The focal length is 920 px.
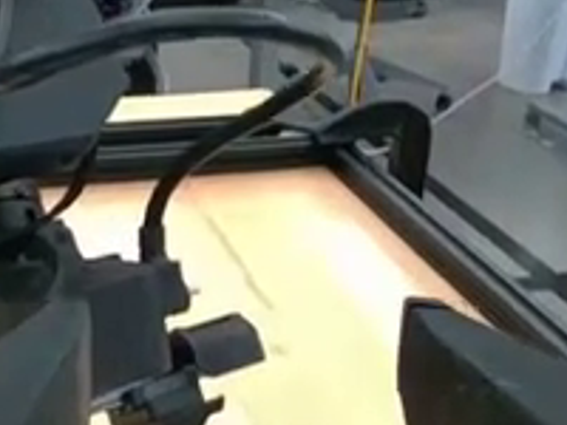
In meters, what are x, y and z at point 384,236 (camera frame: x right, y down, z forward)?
(0.063, 0.015, 0.621)

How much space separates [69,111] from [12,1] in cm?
3.9

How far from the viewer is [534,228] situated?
2548 millimetres

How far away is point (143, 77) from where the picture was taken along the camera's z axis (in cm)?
226.5

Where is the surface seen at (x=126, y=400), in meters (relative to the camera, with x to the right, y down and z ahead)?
(-0.057, 0.067, 0.324)

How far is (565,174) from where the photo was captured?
9.595 feet

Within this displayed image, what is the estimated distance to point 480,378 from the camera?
8.7 cm

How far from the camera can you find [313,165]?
714 millimetres

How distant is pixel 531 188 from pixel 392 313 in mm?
2372

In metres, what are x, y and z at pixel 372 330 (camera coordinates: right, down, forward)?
(0.046, 0.064, 0.516)

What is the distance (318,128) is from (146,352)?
17.33 inches

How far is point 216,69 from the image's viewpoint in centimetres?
331.1

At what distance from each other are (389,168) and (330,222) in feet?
0.372

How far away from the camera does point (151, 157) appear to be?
667mm

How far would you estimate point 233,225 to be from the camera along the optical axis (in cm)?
61.3

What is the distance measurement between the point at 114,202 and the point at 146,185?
0.119ft

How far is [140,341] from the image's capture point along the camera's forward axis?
0.289 m
